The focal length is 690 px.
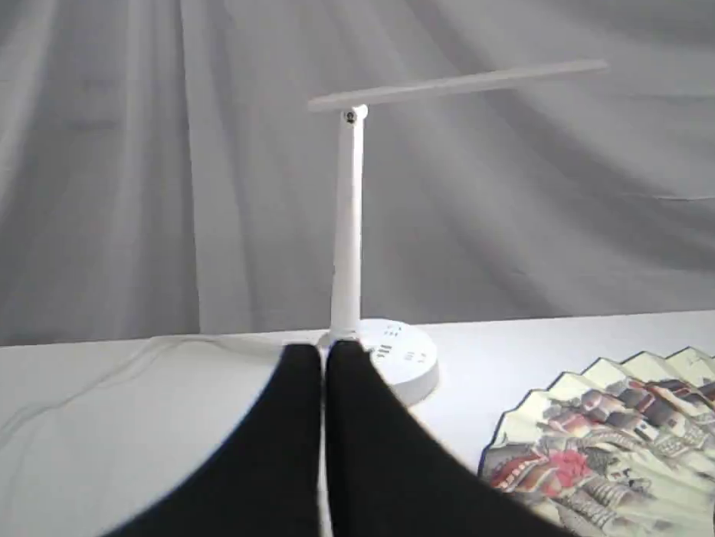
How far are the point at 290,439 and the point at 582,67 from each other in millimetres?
620

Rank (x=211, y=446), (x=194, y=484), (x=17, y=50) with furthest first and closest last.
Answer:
(x=17, y=50) > (x=211, y=446) > (x=194, y=484)

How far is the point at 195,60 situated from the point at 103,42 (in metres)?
0.20

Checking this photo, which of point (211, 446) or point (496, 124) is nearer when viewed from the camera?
point (211, 446)

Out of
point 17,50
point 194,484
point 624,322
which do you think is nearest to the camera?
point 194,484

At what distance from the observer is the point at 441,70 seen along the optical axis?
5.248 feet

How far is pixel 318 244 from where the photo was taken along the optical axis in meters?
1.66

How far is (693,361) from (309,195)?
0.96 metres

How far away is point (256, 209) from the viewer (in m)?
1.61

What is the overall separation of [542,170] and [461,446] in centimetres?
115.2

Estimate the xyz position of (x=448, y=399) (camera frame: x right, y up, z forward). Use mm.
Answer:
(100, -143, 781)

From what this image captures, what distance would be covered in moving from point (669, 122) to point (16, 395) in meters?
1.56

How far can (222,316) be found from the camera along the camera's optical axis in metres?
1.69

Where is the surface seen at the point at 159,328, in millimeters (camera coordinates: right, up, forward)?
(-485, -148, 1678)

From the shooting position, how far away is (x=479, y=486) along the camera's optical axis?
7.5cm

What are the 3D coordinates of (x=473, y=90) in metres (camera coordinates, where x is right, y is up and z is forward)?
(0.113, 0.173, 0.672)

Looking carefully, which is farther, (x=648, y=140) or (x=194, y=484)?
(x=648, y=140)

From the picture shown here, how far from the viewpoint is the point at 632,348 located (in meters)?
0.87

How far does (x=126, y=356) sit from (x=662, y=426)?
2.010ft

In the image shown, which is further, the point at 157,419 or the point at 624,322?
the point at 624,322

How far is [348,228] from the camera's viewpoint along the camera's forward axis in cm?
74.8

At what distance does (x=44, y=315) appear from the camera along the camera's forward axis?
1678 millimetres

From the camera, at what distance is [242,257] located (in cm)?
164.6
